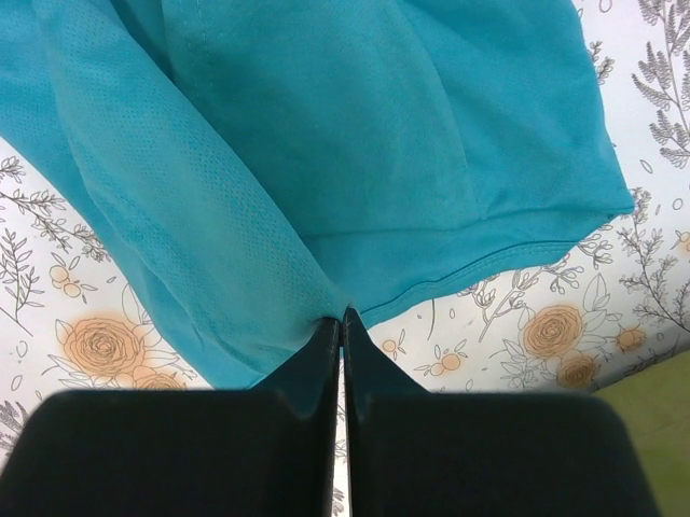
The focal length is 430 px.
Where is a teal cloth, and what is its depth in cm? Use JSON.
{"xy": [278, 162], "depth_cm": 19.8}
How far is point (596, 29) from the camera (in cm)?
19.2
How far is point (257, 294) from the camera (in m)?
0.155
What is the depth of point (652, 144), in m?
0.217
